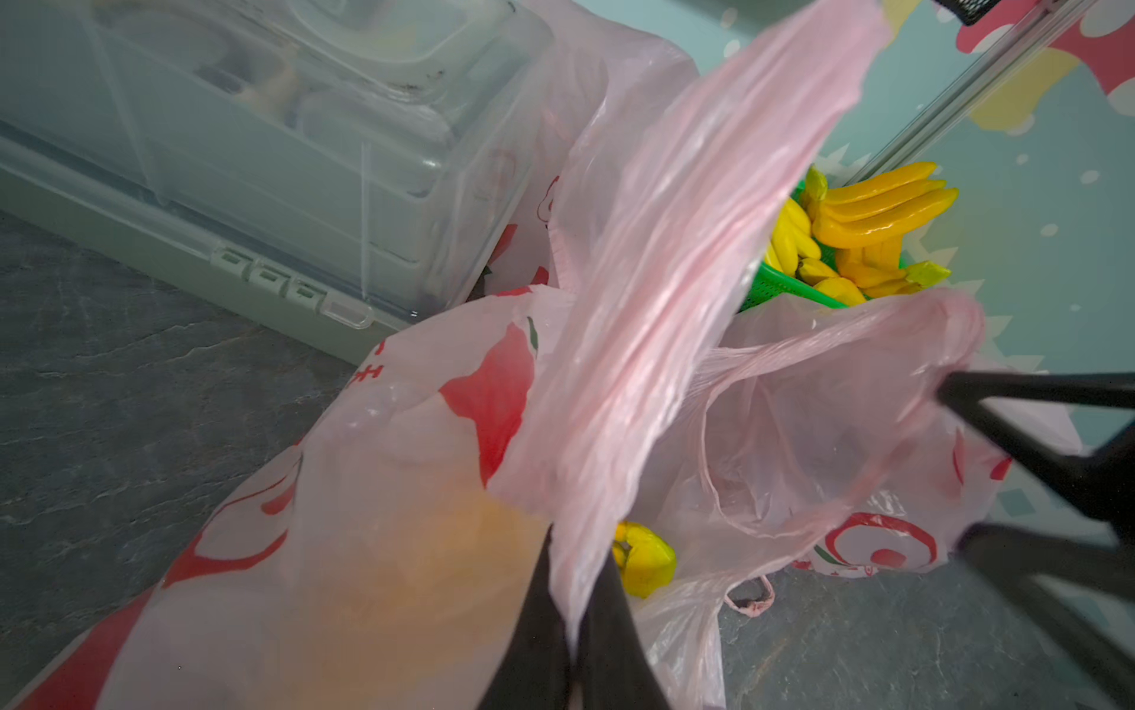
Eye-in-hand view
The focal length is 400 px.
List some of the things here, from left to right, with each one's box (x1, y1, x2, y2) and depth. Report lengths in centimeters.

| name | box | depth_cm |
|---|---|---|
| clear plastic storage box | [0, 0, 552, 327] | 17.4 |
| yellow toy fruit | [799, 258, 840, 286] | 58.6 |
| yellow toy fruit | [814, 188, 958, 248] | 59.1 |
| yellow toy fruit | [821, 179, 946, 222] | 60.9 |
| yellow toy fruit | [824, 162, 938, 205] | 62.0 |

